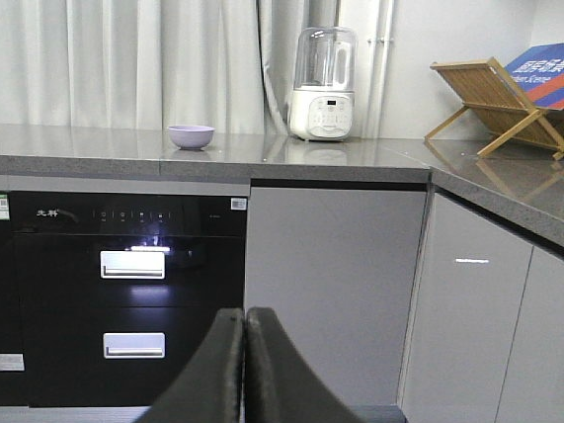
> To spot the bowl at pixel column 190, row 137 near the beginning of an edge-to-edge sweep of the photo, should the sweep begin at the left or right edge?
left
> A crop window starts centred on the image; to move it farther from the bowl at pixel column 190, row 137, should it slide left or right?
right
